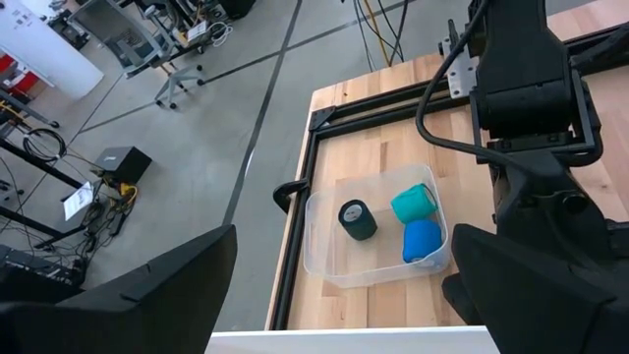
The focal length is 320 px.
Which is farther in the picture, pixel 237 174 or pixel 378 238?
pixel 237 174

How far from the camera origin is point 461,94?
55.6 cm

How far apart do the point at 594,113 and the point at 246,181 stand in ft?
6.99

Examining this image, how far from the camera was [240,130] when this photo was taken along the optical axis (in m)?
2.66

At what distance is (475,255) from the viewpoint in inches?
3.66

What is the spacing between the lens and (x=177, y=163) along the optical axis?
2.84 metres

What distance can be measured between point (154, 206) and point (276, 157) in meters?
1.20

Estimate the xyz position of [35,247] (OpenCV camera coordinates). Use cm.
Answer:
(-258.8, 61.9, 289.6)

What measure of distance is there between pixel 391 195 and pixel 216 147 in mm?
2377

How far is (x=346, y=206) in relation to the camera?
1.649 ft

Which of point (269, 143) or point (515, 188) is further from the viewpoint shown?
point (269, 143)

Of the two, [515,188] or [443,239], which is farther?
[443,239]

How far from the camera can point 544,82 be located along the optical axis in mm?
229

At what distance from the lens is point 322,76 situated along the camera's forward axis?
99.58 inches

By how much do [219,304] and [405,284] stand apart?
0.39m

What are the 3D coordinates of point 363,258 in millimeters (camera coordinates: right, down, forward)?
(71, 121, 493)

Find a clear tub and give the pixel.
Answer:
(378, 231)

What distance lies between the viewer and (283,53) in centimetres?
307.0
